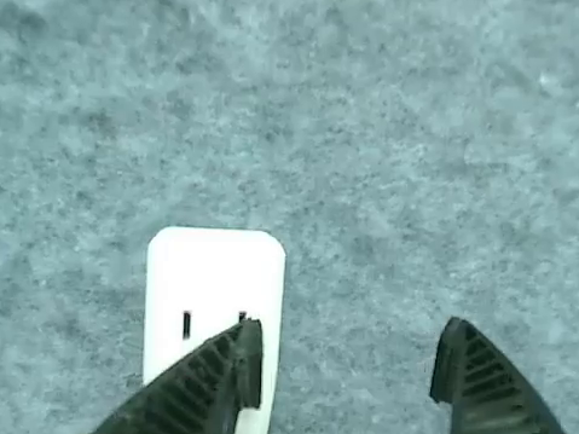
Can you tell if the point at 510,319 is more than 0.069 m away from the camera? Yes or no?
yes

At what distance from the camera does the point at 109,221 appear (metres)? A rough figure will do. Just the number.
0.15

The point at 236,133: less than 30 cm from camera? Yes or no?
yes

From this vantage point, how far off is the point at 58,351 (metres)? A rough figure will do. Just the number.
0.16

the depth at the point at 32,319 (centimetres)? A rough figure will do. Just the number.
16

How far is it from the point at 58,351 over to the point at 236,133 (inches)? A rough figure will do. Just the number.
3

